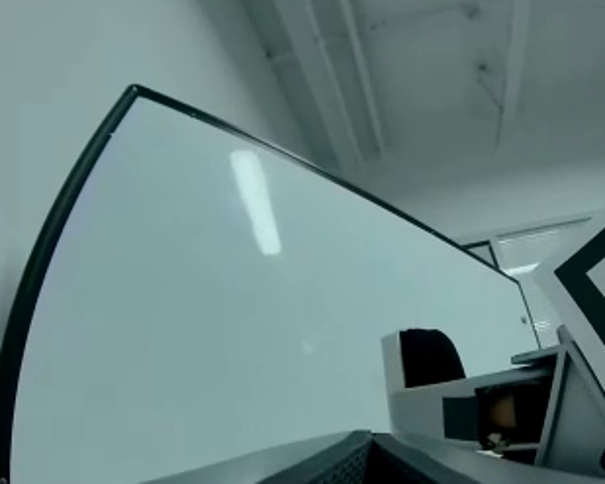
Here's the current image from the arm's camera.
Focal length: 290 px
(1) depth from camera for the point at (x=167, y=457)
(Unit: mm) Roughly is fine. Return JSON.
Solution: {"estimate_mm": 199}
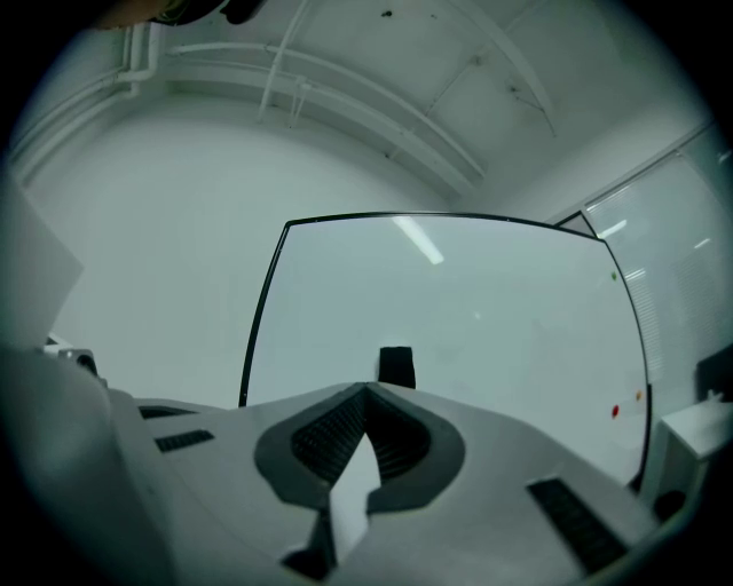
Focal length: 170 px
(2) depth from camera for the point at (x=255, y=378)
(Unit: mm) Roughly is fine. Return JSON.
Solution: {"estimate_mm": 289}
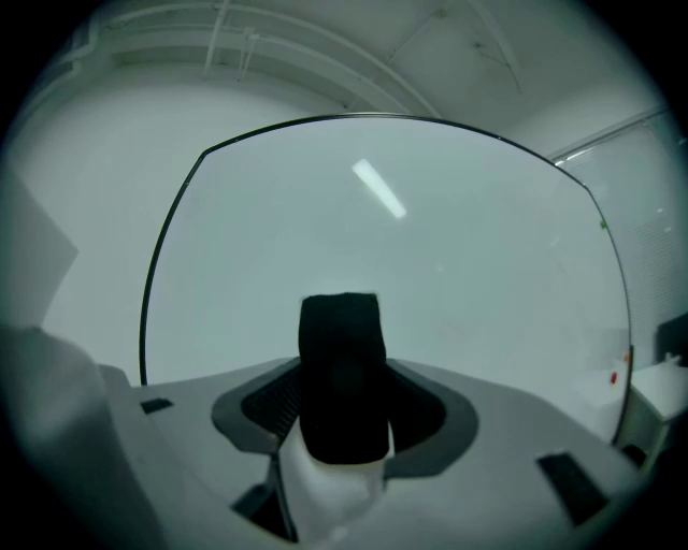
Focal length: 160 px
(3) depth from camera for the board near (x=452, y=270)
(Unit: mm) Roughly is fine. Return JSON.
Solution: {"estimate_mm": 131}
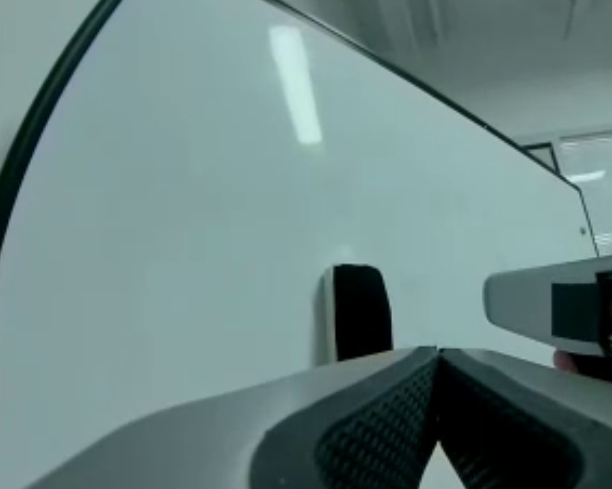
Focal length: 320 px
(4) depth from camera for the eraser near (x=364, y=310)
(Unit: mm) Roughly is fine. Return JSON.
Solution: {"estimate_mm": 299}
